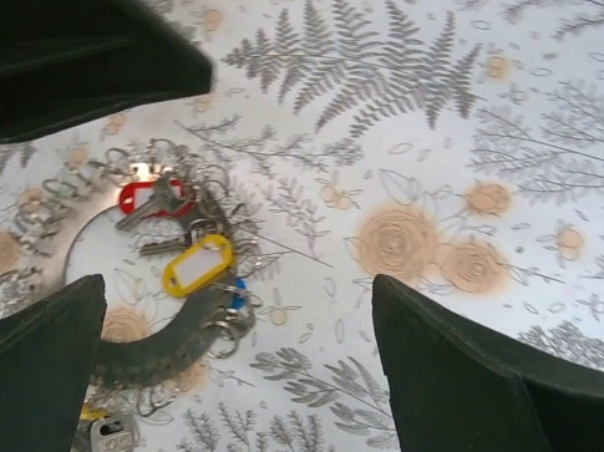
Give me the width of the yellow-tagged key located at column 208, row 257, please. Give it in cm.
Somewhere near 2 centimeters.
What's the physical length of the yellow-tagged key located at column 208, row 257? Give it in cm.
5 centimeters end to end.
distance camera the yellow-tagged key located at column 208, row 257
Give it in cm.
Close to 29 centimeters.
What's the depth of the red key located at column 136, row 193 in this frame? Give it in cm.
Close to 31 centimeters.
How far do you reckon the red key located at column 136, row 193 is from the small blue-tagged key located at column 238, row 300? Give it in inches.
Best guess: 4 inches.
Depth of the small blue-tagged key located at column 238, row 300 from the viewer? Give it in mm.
It's roughly 284 millimeters from the lens.
